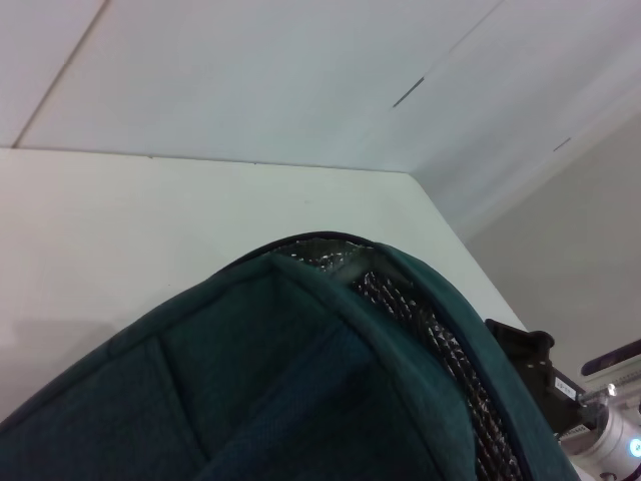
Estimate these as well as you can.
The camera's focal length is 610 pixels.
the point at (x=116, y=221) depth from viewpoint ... 42.5 centimetres
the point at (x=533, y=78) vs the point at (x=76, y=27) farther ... the point at (x=533, y=78)
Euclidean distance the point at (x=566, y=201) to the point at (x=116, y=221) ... 137.9 centimetres
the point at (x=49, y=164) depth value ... 41.2 centimetres
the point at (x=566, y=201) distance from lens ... 156.1 centimetres
